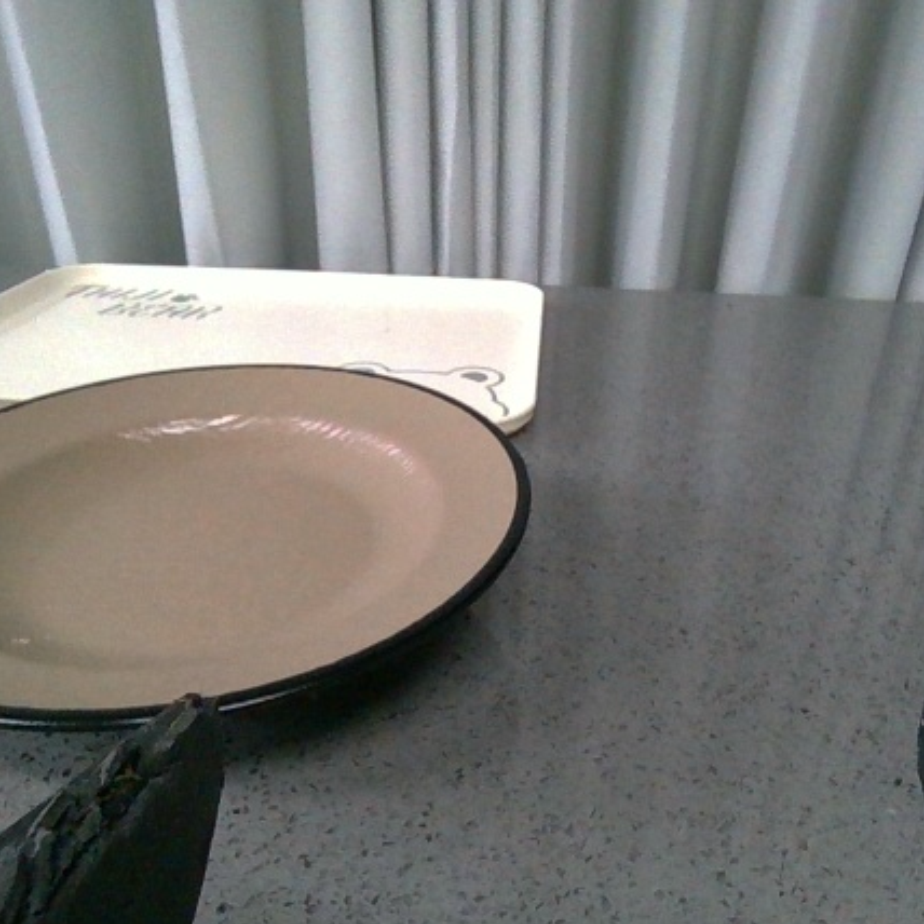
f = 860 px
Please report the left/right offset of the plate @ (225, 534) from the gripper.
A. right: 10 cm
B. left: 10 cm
B
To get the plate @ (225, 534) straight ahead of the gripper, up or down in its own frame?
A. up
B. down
B
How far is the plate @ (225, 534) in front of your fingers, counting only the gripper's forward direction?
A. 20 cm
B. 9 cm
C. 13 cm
A
